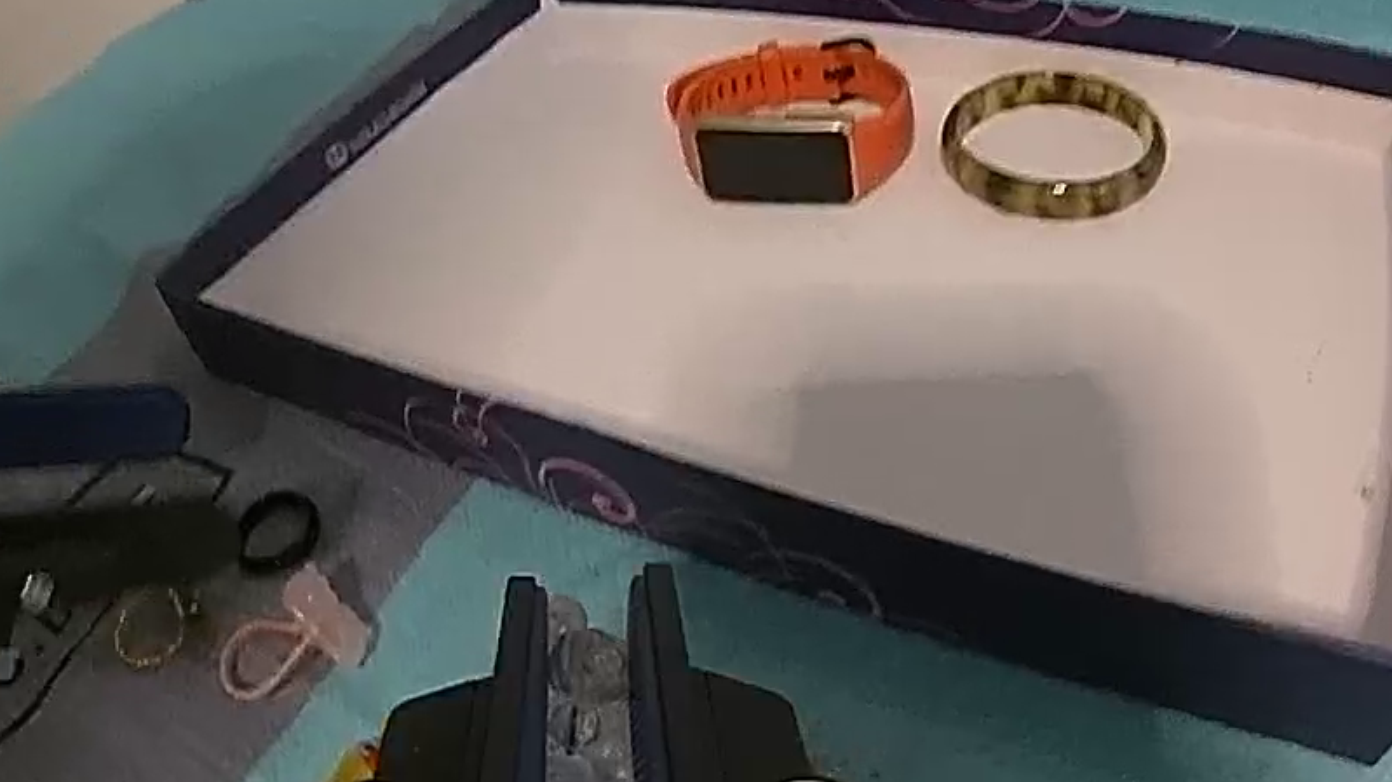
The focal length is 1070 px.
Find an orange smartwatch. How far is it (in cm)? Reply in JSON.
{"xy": [810, 126], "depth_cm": 25.9}
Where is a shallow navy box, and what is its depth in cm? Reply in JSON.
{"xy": [1159, 448], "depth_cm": 19.0}
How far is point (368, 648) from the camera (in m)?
0.208
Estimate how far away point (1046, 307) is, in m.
0.225
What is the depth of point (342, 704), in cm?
19.9
